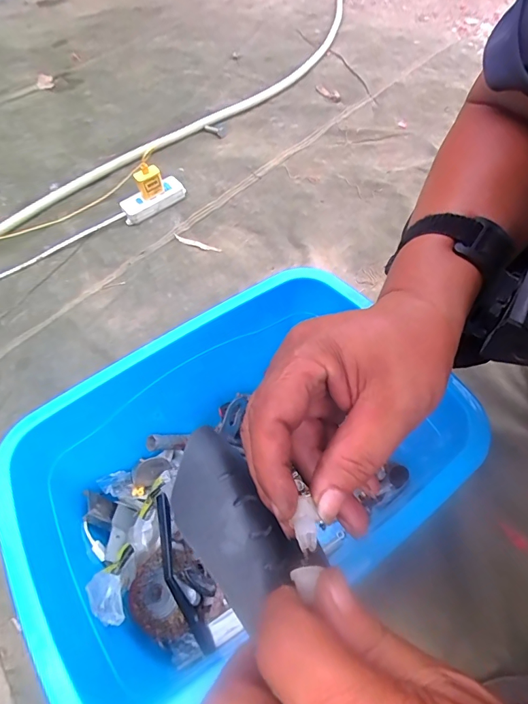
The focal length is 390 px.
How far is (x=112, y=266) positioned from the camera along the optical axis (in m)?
0.773

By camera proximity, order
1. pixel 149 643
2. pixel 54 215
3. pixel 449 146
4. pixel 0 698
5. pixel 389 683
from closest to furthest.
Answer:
pixel 389 683 → pixel 449 146 → pixel 149 643 → pixel 0 698 → pixel 54 215

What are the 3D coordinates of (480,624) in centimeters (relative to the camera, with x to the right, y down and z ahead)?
(23.6, 29.7, 43.0)

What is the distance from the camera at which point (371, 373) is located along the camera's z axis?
18.3cm

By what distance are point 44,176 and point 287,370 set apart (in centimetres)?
100.4

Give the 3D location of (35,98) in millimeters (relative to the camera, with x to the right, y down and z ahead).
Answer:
(-666, -737, 1145)

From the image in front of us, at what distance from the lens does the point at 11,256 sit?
2.614 feet

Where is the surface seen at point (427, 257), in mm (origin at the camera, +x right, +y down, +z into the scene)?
(96, -56, 231)

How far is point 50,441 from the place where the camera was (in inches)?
15.14

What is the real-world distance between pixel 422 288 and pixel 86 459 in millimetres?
395

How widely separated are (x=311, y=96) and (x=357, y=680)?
1.219m

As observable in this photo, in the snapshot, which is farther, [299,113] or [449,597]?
[299,113]

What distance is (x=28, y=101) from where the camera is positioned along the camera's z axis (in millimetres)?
1135

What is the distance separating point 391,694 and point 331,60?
1390mm

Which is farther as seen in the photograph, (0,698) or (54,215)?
(54,215)

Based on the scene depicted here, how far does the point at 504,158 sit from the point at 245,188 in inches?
27.03

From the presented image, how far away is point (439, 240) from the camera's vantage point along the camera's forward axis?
0.237 metres

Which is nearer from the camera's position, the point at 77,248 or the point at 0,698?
the point at 0,698

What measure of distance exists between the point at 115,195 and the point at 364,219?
1.808 feet

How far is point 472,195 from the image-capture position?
0.840ft

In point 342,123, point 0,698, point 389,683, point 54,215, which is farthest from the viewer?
point 342,123

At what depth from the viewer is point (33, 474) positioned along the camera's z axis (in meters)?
0.374

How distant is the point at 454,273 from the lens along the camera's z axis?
22.3cm
